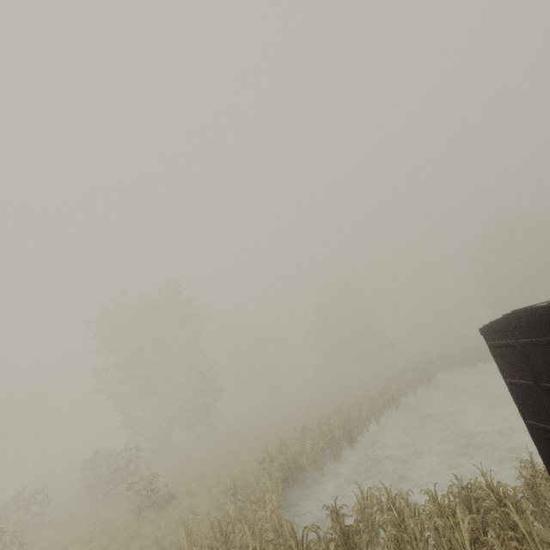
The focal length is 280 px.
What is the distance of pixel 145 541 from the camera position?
37.4 feet

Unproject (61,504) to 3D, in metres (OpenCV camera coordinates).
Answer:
(-15.57, 16.76, 20.05)

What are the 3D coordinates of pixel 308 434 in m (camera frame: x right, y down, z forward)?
(2.08, 9.77, 16.86)

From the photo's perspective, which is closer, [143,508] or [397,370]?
[143,508]

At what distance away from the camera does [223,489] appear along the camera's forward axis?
1455cm

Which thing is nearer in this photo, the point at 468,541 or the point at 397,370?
the point at 468,541

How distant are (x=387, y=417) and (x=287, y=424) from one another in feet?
29.3

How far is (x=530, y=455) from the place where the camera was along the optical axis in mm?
8344

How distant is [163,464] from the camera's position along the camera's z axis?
2358cm

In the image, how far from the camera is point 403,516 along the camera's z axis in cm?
664

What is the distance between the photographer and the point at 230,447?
21.8 meters

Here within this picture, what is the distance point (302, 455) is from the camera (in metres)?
14.8

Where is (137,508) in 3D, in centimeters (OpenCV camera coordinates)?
(-695, 1176, 1386)

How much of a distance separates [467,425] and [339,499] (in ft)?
31.8

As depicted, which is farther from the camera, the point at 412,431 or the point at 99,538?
the point at 412,431

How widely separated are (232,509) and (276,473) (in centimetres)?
228

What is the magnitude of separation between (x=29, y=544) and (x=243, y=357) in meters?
34.8

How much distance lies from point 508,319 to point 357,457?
44.7 ft

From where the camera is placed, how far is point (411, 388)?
25.9 metres

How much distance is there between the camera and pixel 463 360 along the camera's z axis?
31.9m

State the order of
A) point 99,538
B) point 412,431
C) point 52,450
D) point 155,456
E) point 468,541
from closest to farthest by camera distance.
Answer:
point 468,541 < point 99,538 < point 412,431 < point 155,456 < point 52,450

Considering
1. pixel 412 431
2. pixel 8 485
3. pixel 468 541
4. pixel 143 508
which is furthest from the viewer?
pixel 8 485
